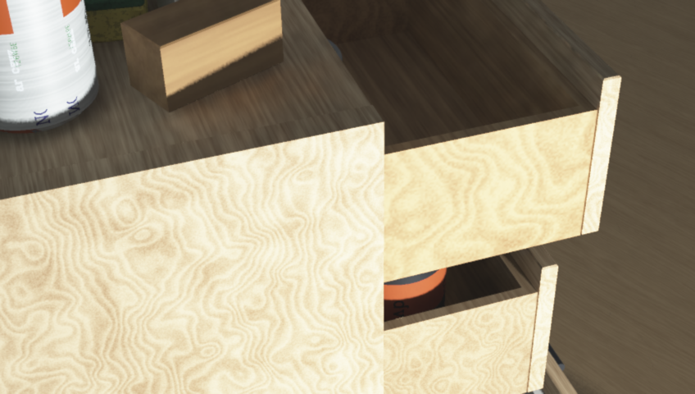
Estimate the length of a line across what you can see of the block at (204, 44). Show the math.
Real size ≈ 9.0 cm
Opposite edges: (129, 73), (280, 15)
Apparent size = √((280 − 129)² + (73 − 15)²) = 162 px
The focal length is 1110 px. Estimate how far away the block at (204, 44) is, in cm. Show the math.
Depth = focal length × real size ÷ apparent size = 1110 × 9.0 ÷ 162 = 61.7 cm
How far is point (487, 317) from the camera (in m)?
0.747
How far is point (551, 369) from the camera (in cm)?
85.3
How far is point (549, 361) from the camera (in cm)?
86.0
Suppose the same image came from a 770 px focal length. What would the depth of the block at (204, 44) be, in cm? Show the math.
Depth = focal length × real size ÷ apparent size = 770 × 9.0 ÷ 162 = 42.8 cm
